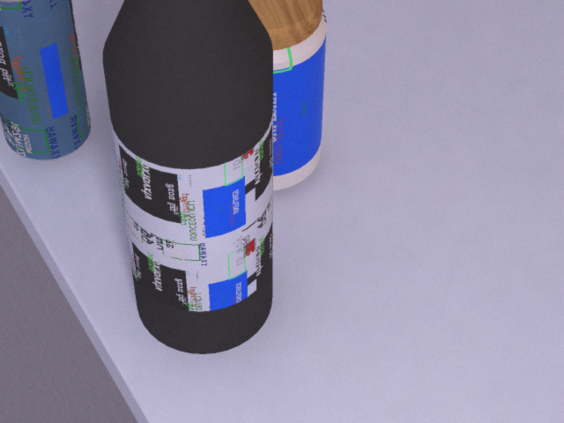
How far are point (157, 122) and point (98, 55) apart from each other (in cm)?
30.0

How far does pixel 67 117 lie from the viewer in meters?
0.745

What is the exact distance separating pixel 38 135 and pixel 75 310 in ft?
0.352

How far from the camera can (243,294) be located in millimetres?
652

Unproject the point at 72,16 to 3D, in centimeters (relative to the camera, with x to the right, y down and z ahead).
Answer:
(-11.8, -11.0, 70.9)

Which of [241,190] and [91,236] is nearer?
[241,190]

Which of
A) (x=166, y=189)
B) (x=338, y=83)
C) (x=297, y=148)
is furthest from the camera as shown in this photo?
(x=338, y=83)

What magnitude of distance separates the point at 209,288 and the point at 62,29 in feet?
0.577

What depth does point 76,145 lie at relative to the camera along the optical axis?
0.767m

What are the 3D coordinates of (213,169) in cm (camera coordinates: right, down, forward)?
(-3.1, -1.9, 56.8)

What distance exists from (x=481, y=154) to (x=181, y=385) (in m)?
0.243

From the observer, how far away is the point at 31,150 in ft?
2.486

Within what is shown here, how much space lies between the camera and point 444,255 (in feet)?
2.379

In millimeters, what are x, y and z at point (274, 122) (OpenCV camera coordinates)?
(-4, -49, 703)

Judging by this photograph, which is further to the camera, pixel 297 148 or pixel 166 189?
pixel 297 148

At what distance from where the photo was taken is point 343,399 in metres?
0.663

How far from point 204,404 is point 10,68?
8.59 inches

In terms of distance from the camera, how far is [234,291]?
64.4cm

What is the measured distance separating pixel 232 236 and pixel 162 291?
2.27 inches

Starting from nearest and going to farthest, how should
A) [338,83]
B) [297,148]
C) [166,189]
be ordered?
1. [166,189]
2. [297,148]
3. [338,83]

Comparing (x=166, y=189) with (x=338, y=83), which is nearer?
(x=166, y=189)

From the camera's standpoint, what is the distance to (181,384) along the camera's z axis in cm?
66.8

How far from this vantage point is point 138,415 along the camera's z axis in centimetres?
67.4
